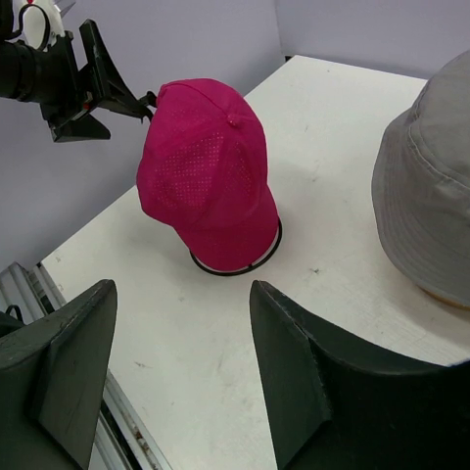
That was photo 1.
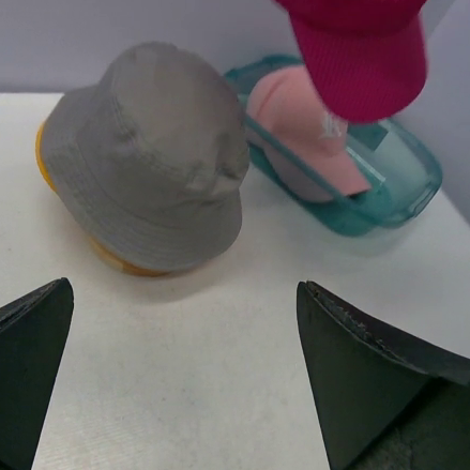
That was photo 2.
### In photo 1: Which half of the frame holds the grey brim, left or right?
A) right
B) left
A) right

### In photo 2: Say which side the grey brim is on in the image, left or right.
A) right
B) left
B) left

